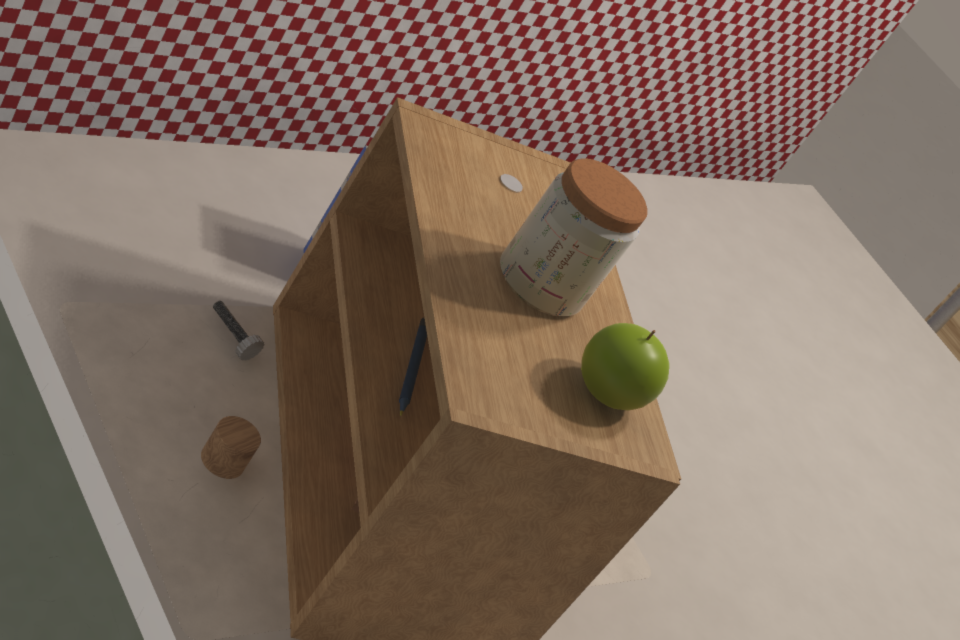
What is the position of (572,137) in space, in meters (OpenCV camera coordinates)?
(0.137, -0.271, 2.206)

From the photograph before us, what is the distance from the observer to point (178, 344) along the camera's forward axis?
1463mm

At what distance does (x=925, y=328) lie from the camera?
2351mm

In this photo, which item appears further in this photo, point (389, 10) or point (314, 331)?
point (389, 10)

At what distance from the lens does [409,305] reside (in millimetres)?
1434

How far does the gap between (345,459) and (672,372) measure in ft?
1.902

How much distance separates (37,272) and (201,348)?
173 millimetres

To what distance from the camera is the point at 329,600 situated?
1.248m

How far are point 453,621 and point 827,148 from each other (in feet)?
12.508

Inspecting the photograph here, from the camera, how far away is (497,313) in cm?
124.6

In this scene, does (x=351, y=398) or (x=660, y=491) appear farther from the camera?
(x=351, y=398)

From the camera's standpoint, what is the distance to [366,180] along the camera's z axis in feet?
4.798

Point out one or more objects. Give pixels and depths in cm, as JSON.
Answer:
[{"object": "jar", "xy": [573, 237], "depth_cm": 122.8}, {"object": "bolt", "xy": [245, 341], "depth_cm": 147.8}]

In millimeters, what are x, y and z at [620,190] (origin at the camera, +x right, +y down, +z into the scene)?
(118, -109, 1253)

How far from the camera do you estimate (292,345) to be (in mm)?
1527

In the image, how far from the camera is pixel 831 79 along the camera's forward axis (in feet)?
7.996

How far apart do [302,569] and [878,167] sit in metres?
3.981
